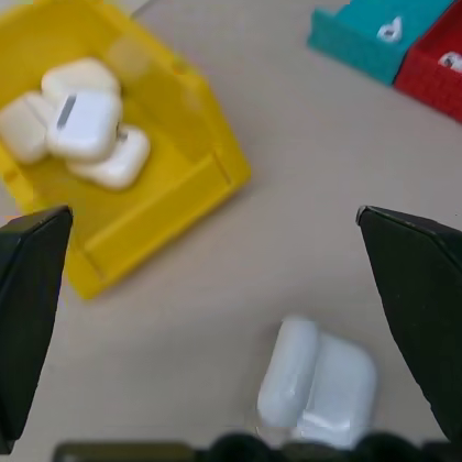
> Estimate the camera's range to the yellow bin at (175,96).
around 23.5cm
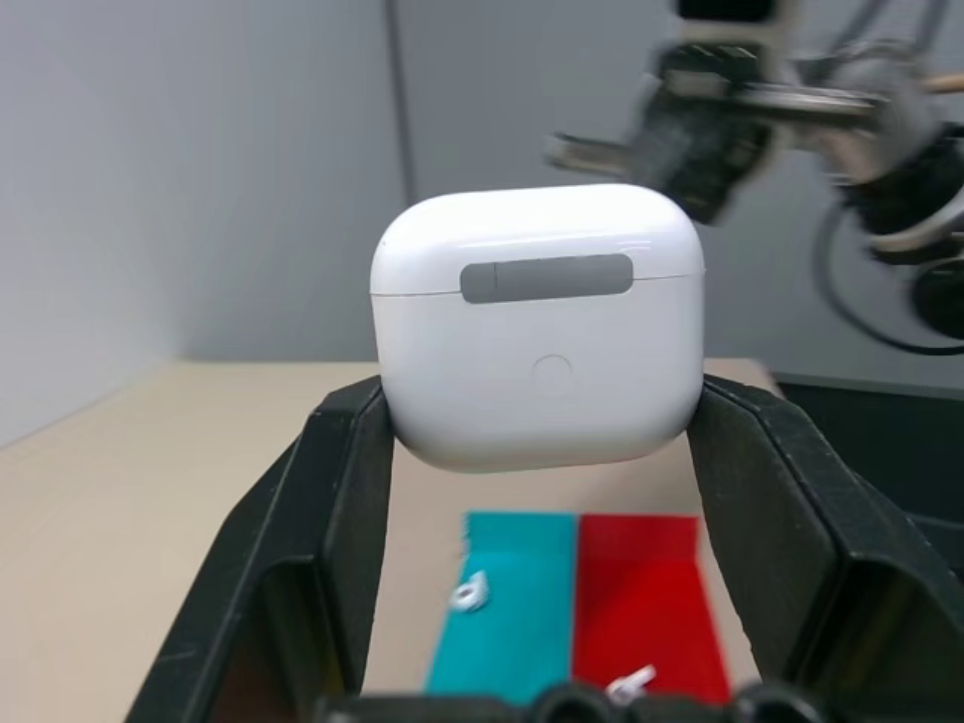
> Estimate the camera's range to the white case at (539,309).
around 8.6cm
